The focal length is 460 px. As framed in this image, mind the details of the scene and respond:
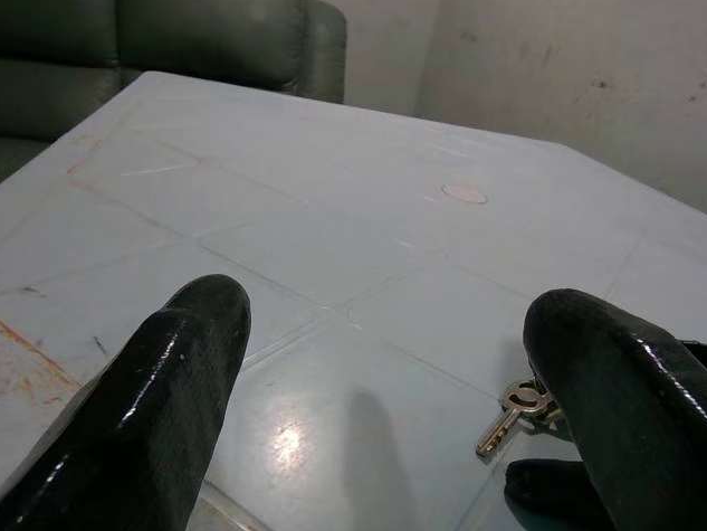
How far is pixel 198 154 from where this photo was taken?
0.422 meters

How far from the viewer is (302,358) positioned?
21.1cm

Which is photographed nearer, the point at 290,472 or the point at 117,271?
the point at 290,472

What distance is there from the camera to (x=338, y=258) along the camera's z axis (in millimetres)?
302

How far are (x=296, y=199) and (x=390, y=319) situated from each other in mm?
164

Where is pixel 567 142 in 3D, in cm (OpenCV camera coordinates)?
(44.3, -25.4, 93.6)

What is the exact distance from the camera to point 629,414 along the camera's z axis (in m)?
0.070

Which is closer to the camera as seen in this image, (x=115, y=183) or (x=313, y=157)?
(x=115, y=183)

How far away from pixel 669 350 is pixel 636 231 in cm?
48.3

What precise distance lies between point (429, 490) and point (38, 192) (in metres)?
0.299

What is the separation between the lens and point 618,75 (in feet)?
2.798

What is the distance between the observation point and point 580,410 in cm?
8.2

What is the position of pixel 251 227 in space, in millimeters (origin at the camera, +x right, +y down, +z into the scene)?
(-70, -26, 316)

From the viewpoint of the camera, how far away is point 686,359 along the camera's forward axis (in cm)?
6.8

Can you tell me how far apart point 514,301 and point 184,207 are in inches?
9.23

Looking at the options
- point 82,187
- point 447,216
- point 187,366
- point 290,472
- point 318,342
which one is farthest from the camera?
point 447,216

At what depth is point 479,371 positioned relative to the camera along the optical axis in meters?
0.226

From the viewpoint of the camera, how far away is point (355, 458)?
0.169m

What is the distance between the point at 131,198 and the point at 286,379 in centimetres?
20.0

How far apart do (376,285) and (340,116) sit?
1.546ft

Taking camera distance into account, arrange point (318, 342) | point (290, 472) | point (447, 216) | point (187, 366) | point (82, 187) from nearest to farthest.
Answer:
point (187, 366) → point (290, 472) → point (318, 342) → point (82, 187) → point (447, 216)

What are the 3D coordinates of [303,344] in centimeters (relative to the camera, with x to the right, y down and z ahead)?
(-2.4, 3.8, 21.9)

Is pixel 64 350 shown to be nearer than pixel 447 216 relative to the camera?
Yes
